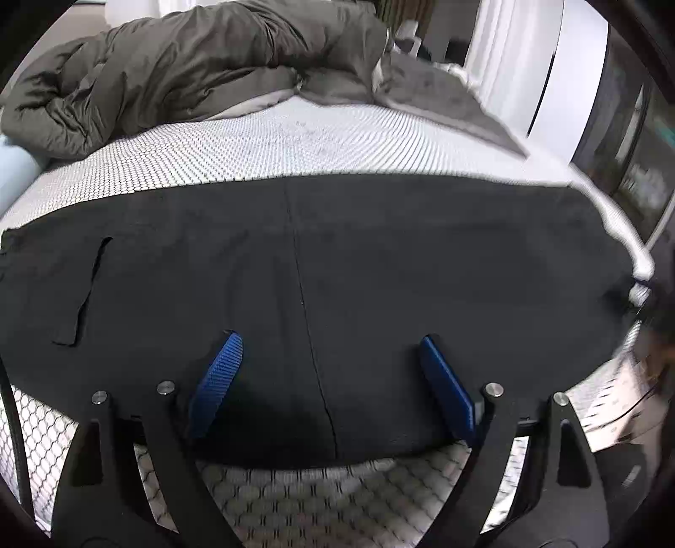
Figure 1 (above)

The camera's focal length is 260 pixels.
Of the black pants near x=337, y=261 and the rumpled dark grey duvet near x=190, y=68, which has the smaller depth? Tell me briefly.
The black pants, it seems.
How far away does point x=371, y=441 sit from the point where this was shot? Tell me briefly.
Maybe 10.2 centimeters.
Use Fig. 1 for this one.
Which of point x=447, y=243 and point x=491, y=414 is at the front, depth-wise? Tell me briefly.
Point x=491, y=414 is in front.
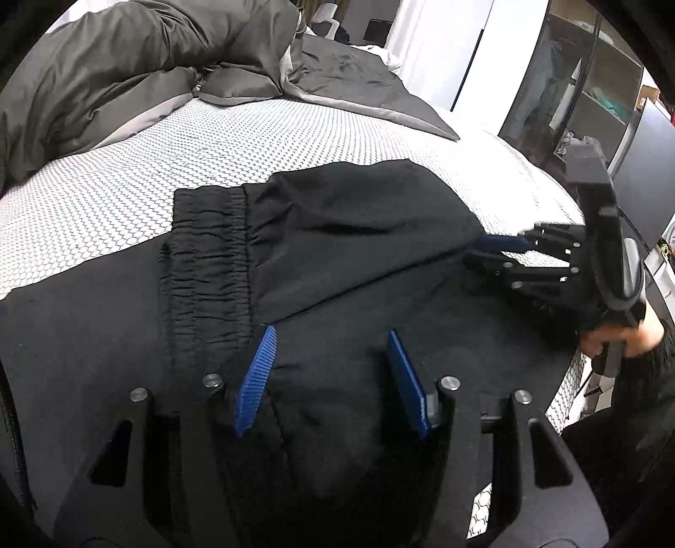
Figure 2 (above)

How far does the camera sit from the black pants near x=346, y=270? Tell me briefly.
The depth is 18.3 centimeters.
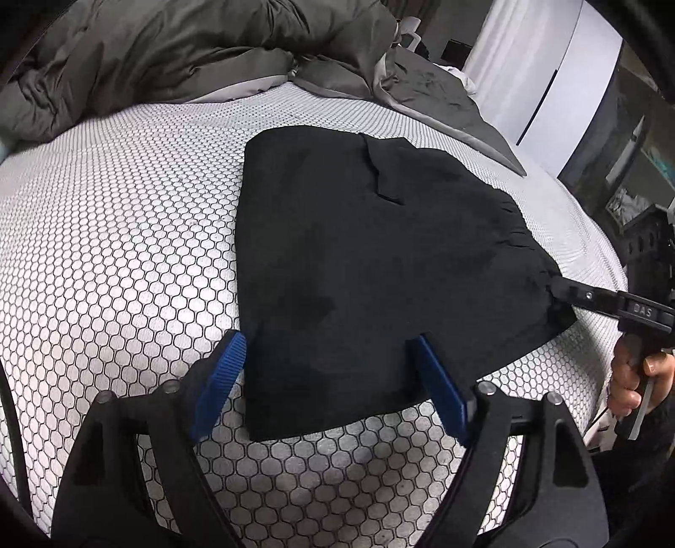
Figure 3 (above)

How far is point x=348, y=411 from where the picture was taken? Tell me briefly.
It's about 10.7 centimeters away.
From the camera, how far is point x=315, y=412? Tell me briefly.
10.3 centimeters, roughly.
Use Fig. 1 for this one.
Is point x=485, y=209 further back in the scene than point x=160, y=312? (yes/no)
Yes
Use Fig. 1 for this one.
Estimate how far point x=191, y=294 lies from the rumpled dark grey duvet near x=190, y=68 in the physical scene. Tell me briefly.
Looks like 50.9 centimeters.
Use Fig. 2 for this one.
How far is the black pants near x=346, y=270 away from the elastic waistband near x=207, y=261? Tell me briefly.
Roughly 9.5 centimeters in a straight line.
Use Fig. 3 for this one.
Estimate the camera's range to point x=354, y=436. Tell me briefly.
Somewhere near 11.1 centimeters.
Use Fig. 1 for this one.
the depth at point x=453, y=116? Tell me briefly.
Maybe 59.5 centimeters.
